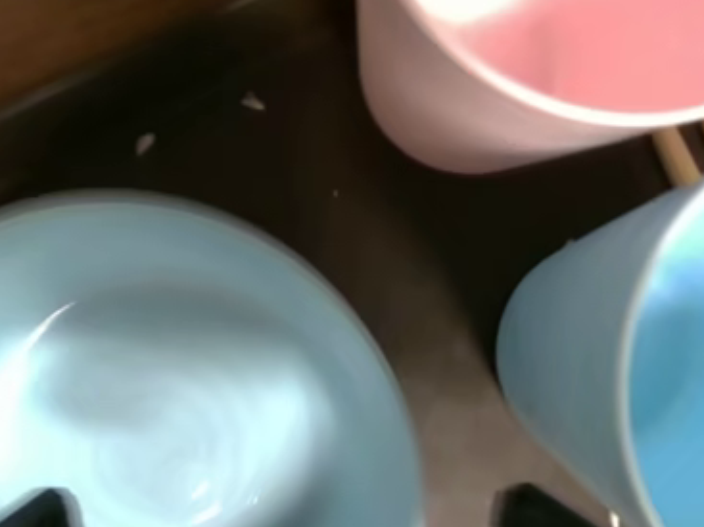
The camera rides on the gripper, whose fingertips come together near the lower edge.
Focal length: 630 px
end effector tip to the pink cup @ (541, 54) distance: 14 centimeters
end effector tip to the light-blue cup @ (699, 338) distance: 12 centimeters
